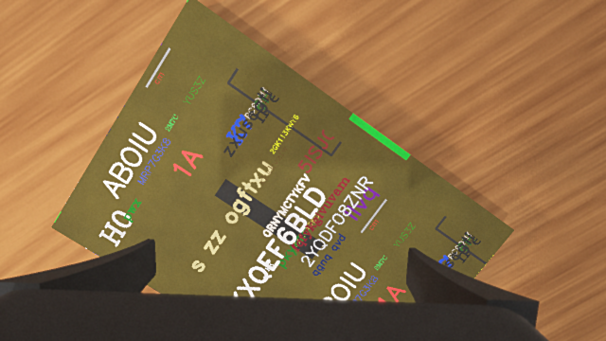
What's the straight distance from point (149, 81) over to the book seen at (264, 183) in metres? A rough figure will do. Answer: 0.09 meters.
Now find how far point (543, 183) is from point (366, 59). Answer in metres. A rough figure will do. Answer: 0.14 meters.
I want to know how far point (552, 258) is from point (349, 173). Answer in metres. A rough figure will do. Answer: 0.16 meters.
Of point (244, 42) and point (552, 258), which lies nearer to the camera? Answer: Point (244, 42).
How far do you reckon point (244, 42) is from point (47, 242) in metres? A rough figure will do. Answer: 0.19 meters.
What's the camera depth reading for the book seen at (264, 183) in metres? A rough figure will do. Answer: 0.20 meters.
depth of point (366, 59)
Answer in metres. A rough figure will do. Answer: 0.20 meters.
